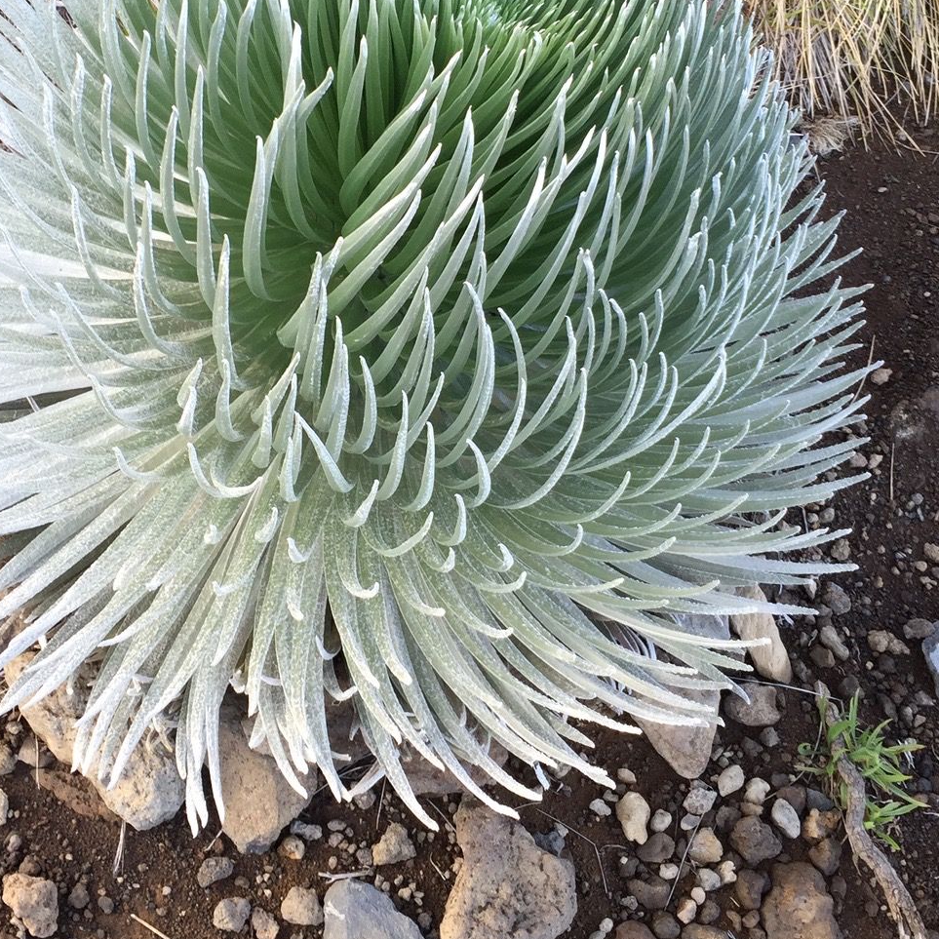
(1) Camera distance of the small green seedling at (867, 762)? [inches] Number only.
Solution: 35.4
(2) Is the surface at (843, 66) more in the foreground than the surface at (97, 843)? (Y/N)
Solution: N
(3) Tell me if the surface at (906, 707) is beyond 70 inches from the camera. (Y/N)
Solution: N
(4) From this vantage point, how far off is the surface at (683, 882)? [inches] Number only.
Solution: 34.4
(5) What's the length of the vector from the small green seedling at (867, 762) to the surface at (906, 707)? [inches] Number only.
Solution: 2.7
